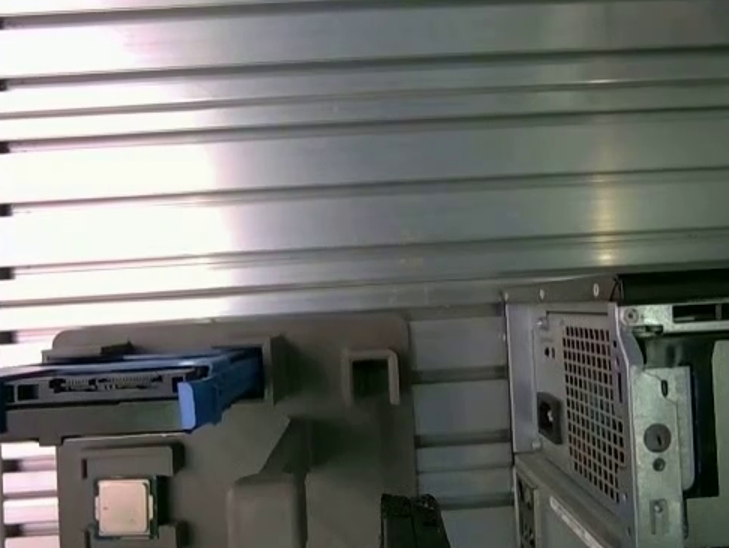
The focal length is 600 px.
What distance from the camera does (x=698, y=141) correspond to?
37.9 centimetres

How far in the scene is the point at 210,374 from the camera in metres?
0.231

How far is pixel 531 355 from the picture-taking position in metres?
0.354

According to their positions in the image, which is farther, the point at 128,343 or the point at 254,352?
the point at 128,343

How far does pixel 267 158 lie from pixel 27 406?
21.1 centimetres

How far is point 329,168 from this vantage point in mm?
376

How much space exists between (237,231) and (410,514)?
258 millimetres

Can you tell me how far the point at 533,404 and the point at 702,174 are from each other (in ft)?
0.612

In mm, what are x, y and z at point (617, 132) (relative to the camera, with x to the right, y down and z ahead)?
(163, -91, 379)

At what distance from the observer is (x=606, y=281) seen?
21.0 cm

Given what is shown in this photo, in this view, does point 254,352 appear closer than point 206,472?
Yes

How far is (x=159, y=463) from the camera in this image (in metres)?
0.348

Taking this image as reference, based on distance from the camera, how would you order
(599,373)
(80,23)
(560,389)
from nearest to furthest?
1. (599,373)
2. (560,389)
3. (80,23)

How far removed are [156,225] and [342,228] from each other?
0.116 metres

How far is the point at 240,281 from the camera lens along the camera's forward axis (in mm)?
372

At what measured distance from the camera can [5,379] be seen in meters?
0.216

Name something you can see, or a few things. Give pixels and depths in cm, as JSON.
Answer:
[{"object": "chip", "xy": [125, 508], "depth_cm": 34.4}, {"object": "holder", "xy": [272, 463], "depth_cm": 26.1}, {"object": "disk", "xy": [92, 394], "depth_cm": 21.5}]

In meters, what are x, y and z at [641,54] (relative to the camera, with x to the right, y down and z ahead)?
(0.179, -0.142, 0.382)
